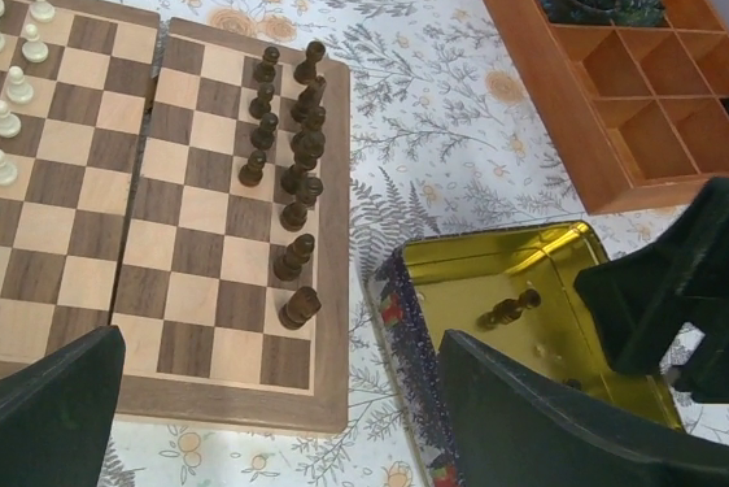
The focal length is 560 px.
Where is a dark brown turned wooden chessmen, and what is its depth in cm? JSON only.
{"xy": [302, 305], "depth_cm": 31.7}
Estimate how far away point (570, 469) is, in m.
0.083
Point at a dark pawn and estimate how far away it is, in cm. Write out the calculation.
Position in the image: (314, 52)
Opposite edges: (301, 82), (321, 41)
Apparent size = √((321 − 301)² + (82 − 41)²) = 46 px
Physical size ≈ 3.3 cm
Depth = focal length × physical size ÷ apparent size = 560 × 3.3 ÷ 46 = 40.2 cm
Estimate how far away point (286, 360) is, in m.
0.334
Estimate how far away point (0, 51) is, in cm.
36.1
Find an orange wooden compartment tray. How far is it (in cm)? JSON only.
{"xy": [627, 85], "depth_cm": 53.5}
